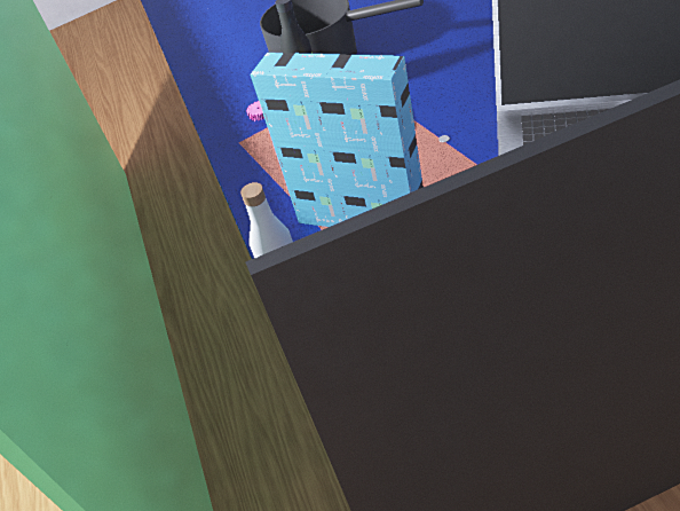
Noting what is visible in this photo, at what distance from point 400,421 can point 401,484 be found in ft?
0.545

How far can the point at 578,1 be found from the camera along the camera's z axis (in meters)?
1.236

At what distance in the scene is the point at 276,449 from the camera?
173.3 cm

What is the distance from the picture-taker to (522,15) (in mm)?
1261

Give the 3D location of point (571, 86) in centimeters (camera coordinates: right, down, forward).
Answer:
(41.9, -30.5, 126.9)

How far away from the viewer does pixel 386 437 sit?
94.8cm

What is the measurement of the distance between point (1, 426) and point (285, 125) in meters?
0.570

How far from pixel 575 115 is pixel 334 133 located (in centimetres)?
48.9

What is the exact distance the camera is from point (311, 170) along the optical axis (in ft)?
3.628

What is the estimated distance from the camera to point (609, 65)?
1248 millimetres

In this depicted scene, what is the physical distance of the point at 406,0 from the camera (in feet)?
4.614

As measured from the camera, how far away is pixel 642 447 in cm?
129.6

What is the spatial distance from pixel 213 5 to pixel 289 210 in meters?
0.927

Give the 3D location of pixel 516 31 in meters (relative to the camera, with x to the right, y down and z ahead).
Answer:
(0.320, -0.406, 1.269)

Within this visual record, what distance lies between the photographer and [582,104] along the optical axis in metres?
1.271

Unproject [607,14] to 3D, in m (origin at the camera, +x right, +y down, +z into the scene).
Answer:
(0.468, -0.422, 1.231)

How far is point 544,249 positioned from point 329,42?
83.5 cm

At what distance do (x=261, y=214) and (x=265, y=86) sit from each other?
200mm
